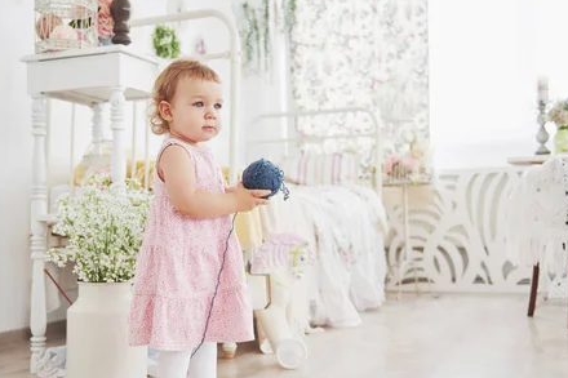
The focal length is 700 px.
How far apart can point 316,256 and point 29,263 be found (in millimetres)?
1119

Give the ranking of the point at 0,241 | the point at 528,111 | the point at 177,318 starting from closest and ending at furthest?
1. the point at 177,318
2. the point at 0,241
3. the point at 528,111

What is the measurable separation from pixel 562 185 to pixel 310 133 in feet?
6.52

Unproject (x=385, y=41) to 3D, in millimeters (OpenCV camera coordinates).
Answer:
(614, -890, 4246)

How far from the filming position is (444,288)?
13.3 ft

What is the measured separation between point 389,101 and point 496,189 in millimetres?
812

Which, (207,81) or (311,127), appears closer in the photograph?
(207,81)

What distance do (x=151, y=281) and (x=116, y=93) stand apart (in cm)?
77

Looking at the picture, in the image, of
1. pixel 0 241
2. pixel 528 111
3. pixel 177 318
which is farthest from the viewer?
pixel 528 111

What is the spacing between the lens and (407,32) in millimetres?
4191

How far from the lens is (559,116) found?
11.4 feet

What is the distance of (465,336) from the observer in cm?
254

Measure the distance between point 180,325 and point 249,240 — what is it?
2.66ft

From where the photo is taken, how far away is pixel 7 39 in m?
2.61

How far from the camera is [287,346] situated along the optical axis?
205cm

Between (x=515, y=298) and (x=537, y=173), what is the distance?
44.9 inches

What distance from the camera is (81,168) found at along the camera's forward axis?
252 centimetres

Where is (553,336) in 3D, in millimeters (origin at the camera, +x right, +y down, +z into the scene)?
(967, 529, 2494)

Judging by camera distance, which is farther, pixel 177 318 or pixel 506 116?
pixel 506 116

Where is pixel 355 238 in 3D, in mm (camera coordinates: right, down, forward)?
(325, 223, 3167)

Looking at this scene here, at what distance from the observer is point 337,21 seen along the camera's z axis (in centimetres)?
436

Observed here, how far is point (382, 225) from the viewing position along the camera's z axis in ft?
12.0

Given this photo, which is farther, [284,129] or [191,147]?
[284,129]
